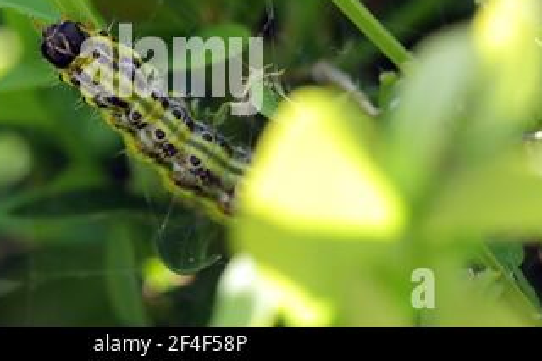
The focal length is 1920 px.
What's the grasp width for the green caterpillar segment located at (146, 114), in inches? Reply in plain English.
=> It's about 0.2 inches across.
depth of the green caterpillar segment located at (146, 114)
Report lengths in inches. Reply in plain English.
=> Depth: 6.2 inches.
